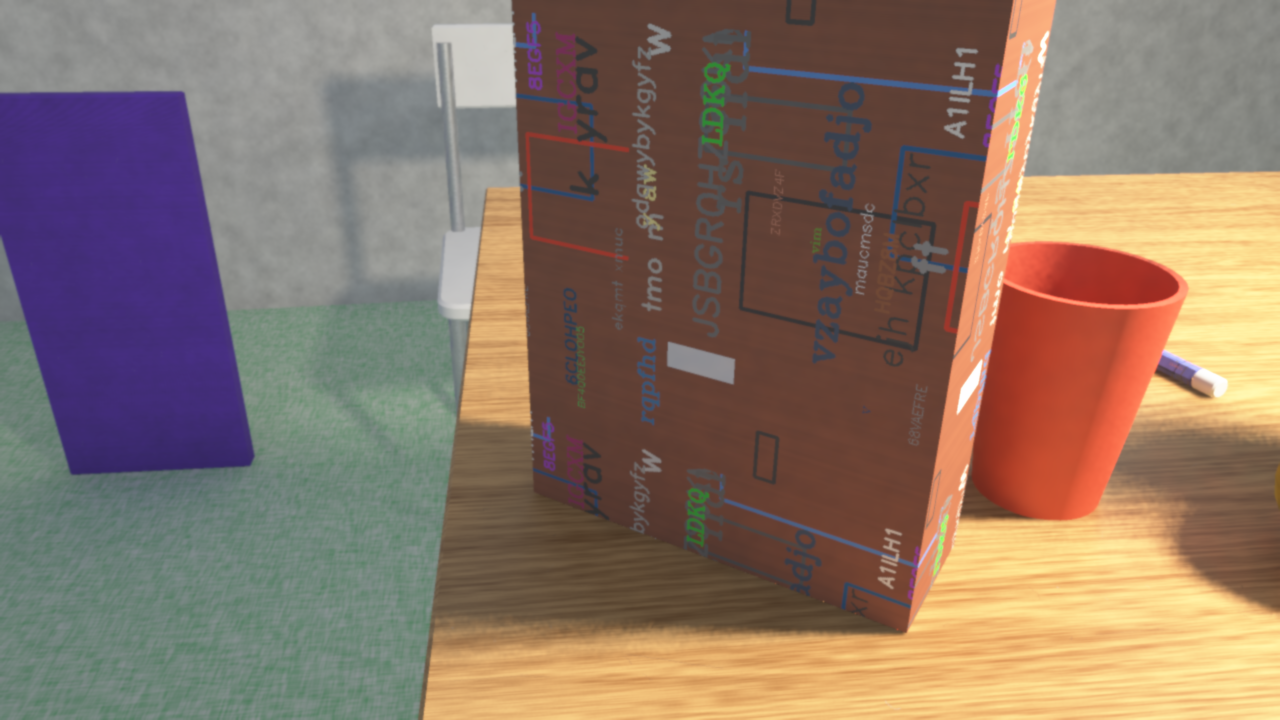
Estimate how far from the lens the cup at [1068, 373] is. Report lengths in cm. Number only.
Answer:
35.0
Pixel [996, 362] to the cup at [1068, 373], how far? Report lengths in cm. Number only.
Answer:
2.8
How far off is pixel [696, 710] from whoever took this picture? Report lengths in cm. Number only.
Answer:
29.3
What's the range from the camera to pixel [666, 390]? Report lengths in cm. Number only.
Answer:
34.0
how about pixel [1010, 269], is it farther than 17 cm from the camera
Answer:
Yes
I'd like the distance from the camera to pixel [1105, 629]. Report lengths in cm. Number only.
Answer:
32.7
